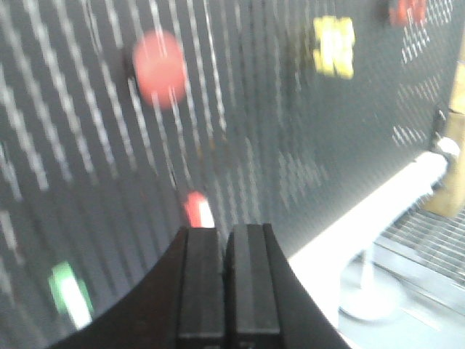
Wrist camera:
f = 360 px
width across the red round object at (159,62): 3.6 centimeters
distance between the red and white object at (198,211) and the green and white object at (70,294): 12.4 centimeters
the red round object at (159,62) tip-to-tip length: 5.9 centimeters
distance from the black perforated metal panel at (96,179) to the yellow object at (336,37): 26.8 centimeters
